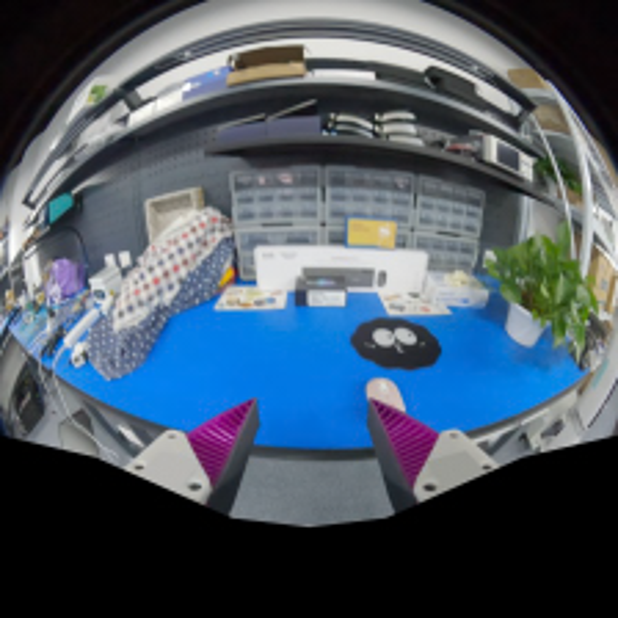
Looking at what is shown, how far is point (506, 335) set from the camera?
529 mm

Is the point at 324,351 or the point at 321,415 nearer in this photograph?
the point at 321,415

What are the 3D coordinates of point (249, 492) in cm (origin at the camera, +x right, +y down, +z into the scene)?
(-28.7, 88.2, 87.0)

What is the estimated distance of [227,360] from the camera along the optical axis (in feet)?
1.624

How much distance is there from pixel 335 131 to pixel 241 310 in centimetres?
58.9

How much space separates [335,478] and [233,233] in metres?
1.165

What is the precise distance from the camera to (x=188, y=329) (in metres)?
0.595

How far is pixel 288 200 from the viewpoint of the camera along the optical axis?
0.695 meters

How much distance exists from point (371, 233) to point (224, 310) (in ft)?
1.581

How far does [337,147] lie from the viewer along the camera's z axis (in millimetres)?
605

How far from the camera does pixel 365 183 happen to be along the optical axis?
0.648 meters

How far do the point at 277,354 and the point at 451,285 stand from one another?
555 mm

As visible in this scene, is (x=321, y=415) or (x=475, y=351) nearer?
(x=321, y=415)

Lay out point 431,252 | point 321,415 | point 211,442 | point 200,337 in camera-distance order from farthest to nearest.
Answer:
point 431,252 → point 200,337 → point 321,415 → point 211,442

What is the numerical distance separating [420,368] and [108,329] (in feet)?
2.679

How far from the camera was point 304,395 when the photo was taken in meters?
0.413

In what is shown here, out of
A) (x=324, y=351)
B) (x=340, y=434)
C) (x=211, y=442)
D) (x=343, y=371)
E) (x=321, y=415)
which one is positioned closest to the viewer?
(x=211, y=442)

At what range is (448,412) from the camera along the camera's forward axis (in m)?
0.353

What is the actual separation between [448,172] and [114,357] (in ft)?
4.128

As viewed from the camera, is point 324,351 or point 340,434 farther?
point 324,351

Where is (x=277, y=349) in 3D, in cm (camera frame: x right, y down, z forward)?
(-7.2, 9.0, 52.9)

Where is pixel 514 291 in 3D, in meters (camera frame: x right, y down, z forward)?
(0.530, -0.044, 0.449)

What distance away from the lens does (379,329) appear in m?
0.580
